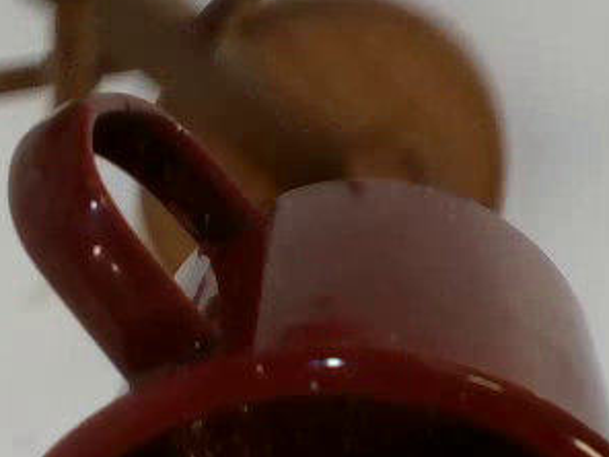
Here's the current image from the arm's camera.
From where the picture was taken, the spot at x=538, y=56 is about nineteen inches away.
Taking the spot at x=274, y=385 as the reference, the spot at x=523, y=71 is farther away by fourteen inches.
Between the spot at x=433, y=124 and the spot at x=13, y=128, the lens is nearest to the spot at x=433, y=124.
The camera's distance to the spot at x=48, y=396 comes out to twenty inches.
